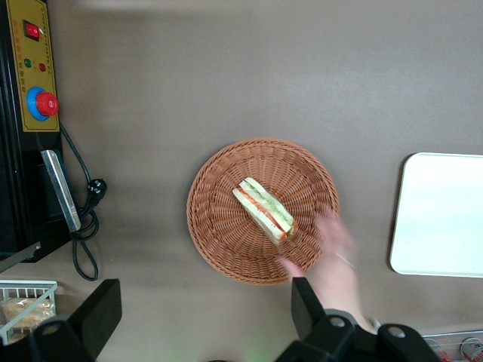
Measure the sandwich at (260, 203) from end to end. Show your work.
Real size ~ 14.8 cm
Edges: (242, 181), (291, 239)
Size in pixels = sqrt((291 - 242)**2 + (239 - 181)**2) = 76 px
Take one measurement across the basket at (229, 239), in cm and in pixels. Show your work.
Real size ~ 29.1 cm
Edges: (233, 277), (288, 141)
Size in pixels = sqrt((288 - 233)**2 + (277 - 141)**2) = 147 px
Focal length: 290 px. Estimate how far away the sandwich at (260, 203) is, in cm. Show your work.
Depth = focal length * real size / size in pixels = 290 * 14.8 / 76 = 56.5 cm
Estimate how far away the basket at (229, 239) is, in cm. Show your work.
Depth = focal length * real size / size in pixels = 290 * 29.1 / 147 = 57.4 cm
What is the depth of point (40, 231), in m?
0.528
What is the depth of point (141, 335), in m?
0.677
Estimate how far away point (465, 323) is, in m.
0.663
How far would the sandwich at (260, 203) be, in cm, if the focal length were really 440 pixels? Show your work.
Depth = focal length * real size / size in pixels = 440 * 14.8 / 76 = 85.7 cm
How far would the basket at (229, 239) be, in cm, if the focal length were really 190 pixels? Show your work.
Depth = focal length * real size / size in pixels = 190 * 29.1 / 147 = 37.6 cm
